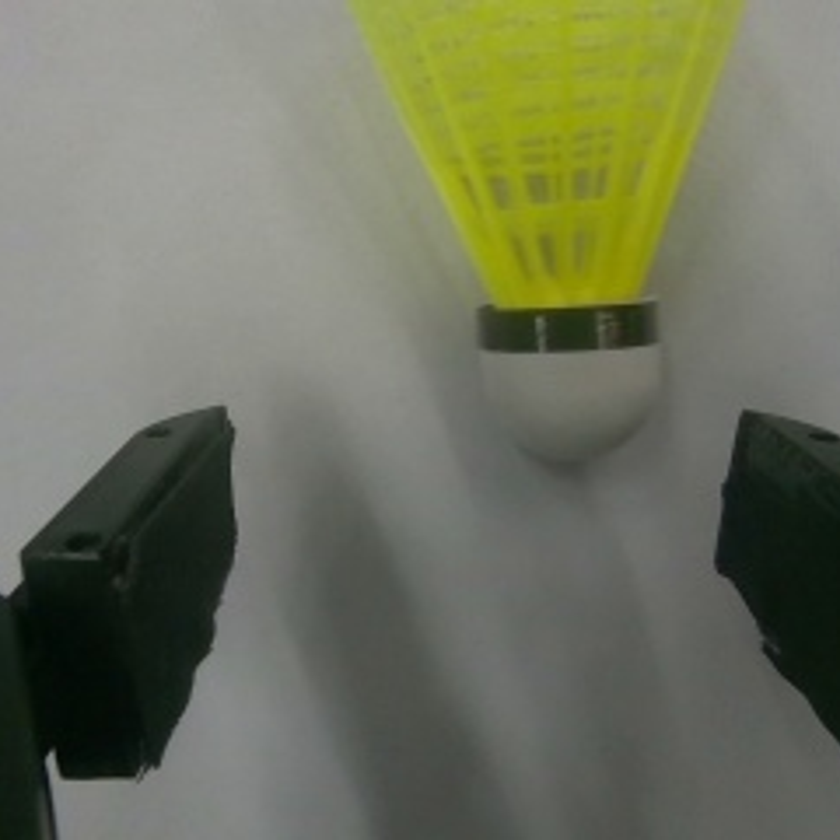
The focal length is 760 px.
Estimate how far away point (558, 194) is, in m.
0.101
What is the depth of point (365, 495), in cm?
12.8
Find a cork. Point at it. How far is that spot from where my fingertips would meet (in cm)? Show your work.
Where the fingertips would meet: at (461, 463), depth ~ 11.2 cm
Cork: at (568, 390), depth ~ 10.7 cm
Forward = object depth - fingertip depth = 10.7 - 11.2 = -0.5 cm
Right of the fingertips ~ 1.5 cm
Down from the fingertips ~ -1.1 cm
Distance = sqrt(forward**2 + right**2 + down**2) = sqrt((-0.5)**2 + 1.5**2 + (-1.1)**2) = 1.9 cm
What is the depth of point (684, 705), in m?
0.125
